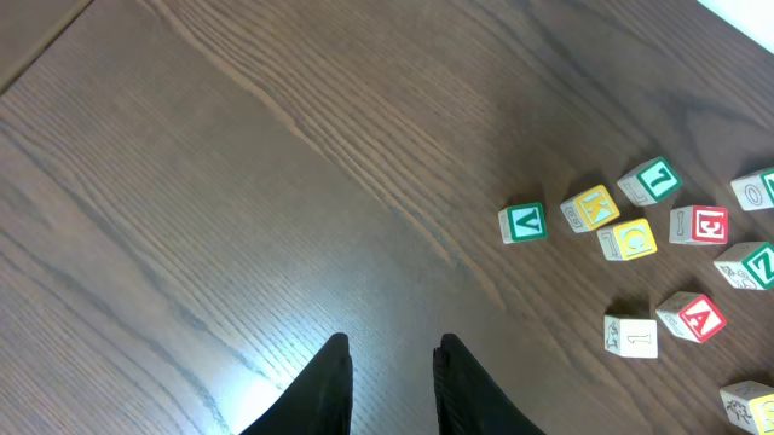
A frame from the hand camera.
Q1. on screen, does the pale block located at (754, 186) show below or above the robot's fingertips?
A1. above

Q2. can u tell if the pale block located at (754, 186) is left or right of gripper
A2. right

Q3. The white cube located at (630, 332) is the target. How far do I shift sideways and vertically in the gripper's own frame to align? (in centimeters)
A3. right by 20 centimeters, then down by 15 centimeters

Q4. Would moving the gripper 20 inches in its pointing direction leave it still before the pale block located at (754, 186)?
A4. no

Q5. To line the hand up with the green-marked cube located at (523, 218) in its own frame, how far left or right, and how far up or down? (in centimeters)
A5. right by 11 centimeters, then down by 7 centimeters

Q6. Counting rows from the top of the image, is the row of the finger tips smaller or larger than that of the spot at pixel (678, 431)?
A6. smaller

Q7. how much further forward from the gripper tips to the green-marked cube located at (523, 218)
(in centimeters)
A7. about 23 centimeters

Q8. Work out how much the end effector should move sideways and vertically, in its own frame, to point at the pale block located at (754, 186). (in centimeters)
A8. right by 32 centimeters, then down by 5 centimeters

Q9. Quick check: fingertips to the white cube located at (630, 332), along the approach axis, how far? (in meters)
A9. about 0.17 meters

